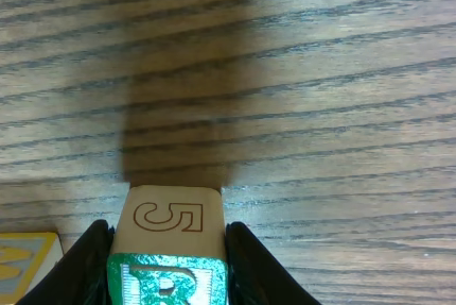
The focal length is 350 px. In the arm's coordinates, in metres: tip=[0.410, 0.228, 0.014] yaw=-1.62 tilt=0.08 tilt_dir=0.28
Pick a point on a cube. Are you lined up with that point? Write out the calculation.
Cube: pixel (165, 218)
Spot straight below the gripper: (178, 238)
Offset right in the picture: about -0.004 m
Offset up in the picture: about 0.005 m
Picture right, in the arm's axes = (cos(yaw), sin(yaw)) = (cos(-1.62), sin(-1.62)) = (-0.049, -0.999)
Picture up, in the arm's axes = (-sin(yaw), cos(yaw)) = (0.999, -0.049)
Move = offset right * picture right + offset up * picture up = -0.004 * (-0.049, -0.999) + 0.005 * (0.999, -0.049) = (0.005, 0.004) m
Target = tip + move = (0.410, 0.228) + (0.005, 0.004) = (0.415, 0.232) m
Distance to move = sqrt(0.005^2 + 0.004^2) = 0.006 m
Lined up (within 0.02 m)? 0.006 < 0.02, so yes
